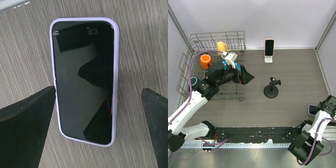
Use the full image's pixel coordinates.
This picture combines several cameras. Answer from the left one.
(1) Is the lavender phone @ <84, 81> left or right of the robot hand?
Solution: Left.
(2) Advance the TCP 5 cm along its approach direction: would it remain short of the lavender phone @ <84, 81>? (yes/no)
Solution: No.
